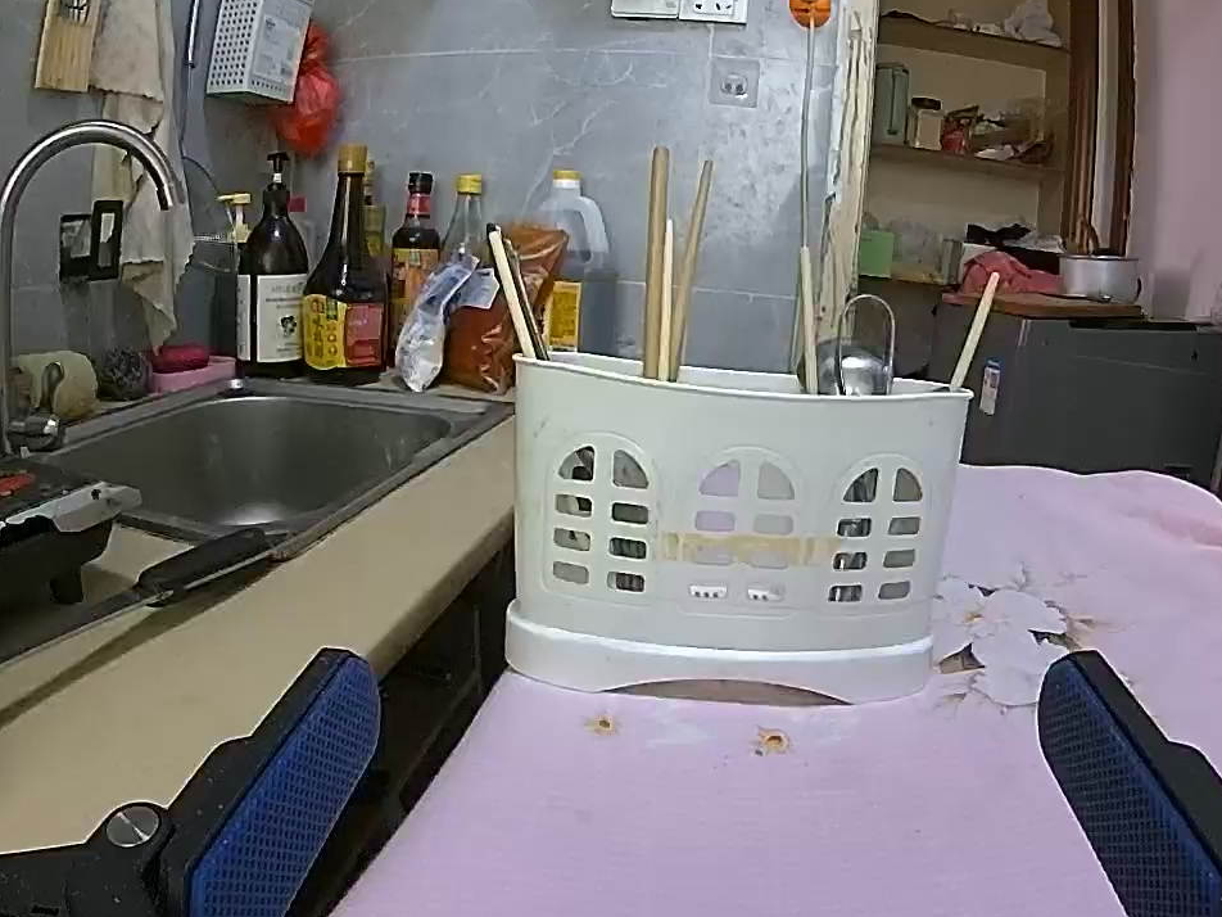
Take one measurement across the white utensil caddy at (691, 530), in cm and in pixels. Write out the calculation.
True span ≈ 17.4 cm
Edge pixels: (514, 516), (940, 550)
Span in the image = √((940 - 514)² + (550 - 516)²) = 427 px
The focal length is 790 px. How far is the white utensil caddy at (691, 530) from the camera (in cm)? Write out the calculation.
Depth = focal length × true span / span in the image = 790 × 17.4 / 427 = 32.2 cm
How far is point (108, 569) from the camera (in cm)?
32.2
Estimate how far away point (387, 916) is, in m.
0.17
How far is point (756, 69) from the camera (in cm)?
90.7
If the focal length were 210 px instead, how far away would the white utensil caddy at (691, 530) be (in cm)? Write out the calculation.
Depth = focal length × true span / span in the image = 210 × 17.4 / 427 = 8.6 cm
